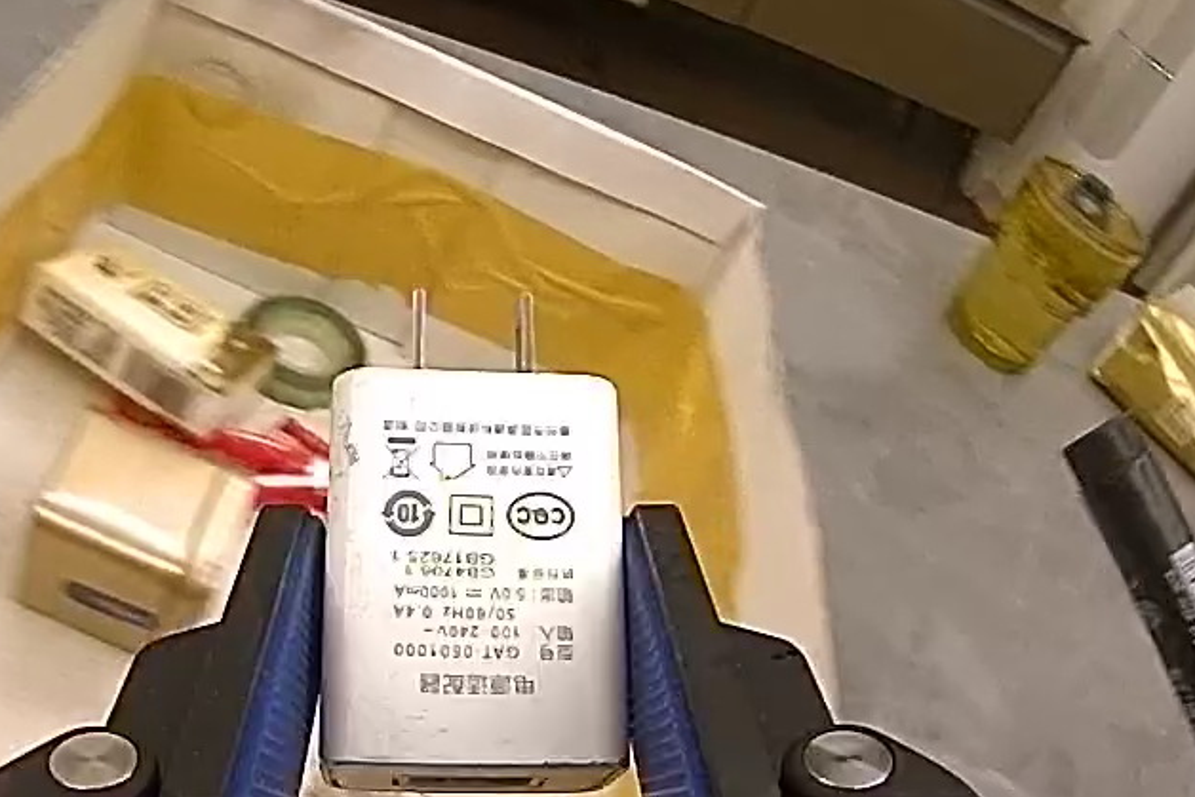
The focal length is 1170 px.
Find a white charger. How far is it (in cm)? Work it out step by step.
Location: (472, 583)
Opposite edges: (328, 543), (621, 543)
Size in pixels = 621 - 328 = 293 px
True size: about 3.0 cm
Distance from the camera = focal length * true size / size in pixels = 1170 * 3.0 / 293 = 12.0 cm
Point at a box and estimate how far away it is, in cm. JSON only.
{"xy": [164, 88], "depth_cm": 40.3}
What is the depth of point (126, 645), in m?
0.306
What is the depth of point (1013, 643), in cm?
46.0
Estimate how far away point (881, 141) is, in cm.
205.0
